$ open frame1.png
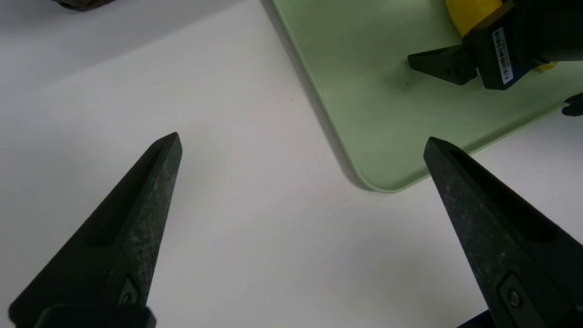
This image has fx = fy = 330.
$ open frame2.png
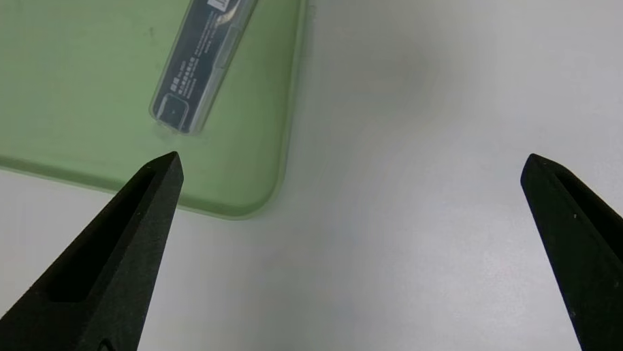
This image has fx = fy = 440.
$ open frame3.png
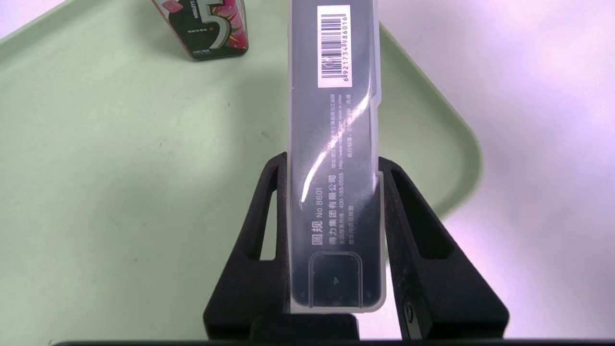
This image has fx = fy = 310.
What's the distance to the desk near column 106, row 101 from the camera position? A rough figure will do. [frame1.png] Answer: 29cm
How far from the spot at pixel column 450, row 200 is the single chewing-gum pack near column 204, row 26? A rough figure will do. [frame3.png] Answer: 19cm
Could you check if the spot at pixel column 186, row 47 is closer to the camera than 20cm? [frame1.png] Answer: No
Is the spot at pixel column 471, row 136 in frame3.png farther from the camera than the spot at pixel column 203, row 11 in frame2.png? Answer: No
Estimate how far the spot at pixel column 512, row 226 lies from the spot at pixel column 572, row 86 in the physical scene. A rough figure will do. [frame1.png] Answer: 36cm
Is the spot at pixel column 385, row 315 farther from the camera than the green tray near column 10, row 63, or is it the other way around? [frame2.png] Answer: The green tray near column 10, row 63
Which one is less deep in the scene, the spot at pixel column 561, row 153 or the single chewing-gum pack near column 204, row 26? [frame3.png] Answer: The single chewing-gum pack near column 204, row 26
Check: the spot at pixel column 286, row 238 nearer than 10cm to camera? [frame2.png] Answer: No
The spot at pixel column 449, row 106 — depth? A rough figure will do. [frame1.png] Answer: 32cm
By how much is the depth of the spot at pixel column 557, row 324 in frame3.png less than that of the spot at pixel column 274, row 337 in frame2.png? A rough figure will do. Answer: 11cm
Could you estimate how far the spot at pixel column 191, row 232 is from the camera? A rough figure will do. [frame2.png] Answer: 31cm
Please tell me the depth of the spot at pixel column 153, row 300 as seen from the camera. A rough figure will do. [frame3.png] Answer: 19cm
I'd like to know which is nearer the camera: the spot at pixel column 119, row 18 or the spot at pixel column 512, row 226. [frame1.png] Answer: The spot at pixel column 512, row 226
